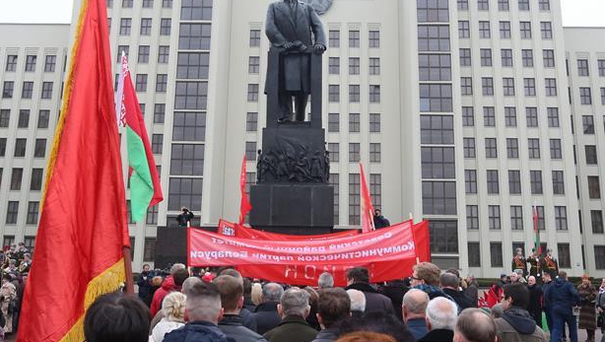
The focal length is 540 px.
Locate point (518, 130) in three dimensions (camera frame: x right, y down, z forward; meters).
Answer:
(20.33, -3.79, 51.19)

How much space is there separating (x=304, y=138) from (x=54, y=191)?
7.91 m

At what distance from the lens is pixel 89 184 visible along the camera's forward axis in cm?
439

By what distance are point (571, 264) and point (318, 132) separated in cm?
4368

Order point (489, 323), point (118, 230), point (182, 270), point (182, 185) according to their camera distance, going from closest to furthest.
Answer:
point (489, 323) < point (118, 230) < point (182, 270) < point (182, 185)

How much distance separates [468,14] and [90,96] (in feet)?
177

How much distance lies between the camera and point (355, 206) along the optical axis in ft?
161

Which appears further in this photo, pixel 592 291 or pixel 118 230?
pixel 592 291

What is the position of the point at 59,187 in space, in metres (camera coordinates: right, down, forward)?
(-1.87, 0.13, 4.11)

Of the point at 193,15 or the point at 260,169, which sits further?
the point at 193,15

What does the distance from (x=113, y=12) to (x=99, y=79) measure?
53.4 metres

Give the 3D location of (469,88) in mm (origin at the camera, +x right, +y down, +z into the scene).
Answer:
(16037, -7945, 52267)

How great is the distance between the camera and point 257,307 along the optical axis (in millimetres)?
5915

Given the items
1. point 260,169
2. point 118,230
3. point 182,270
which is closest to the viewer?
point 118,230

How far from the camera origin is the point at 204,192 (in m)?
47.4

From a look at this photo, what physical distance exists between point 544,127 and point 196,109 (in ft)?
107

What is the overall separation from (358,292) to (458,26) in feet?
171

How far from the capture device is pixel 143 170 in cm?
546

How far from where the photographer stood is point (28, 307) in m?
3.61

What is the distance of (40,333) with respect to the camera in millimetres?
3556

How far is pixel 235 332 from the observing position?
3.85m

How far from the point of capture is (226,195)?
162 ft

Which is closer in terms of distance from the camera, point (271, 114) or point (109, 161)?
point (109, 161)
